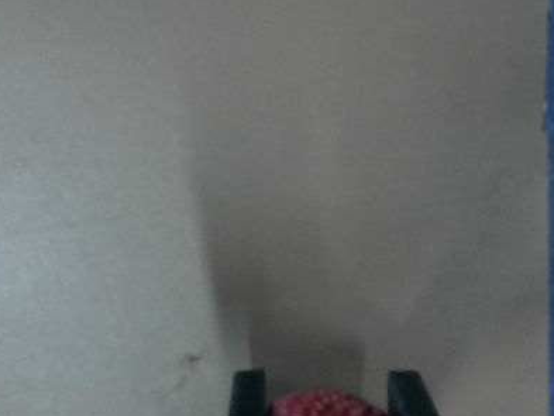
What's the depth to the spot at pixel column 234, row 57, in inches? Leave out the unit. 5.6
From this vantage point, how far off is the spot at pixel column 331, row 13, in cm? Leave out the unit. 14.1
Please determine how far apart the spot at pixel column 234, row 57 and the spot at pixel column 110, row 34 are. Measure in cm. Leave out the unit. 2.7
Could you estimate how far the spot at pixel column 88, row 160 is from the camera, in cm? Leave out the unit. 14.6
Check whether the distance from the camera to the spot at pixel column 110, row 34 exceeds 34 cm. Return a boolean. false
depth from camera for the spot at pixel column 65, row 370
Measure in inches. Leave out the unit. 6.3
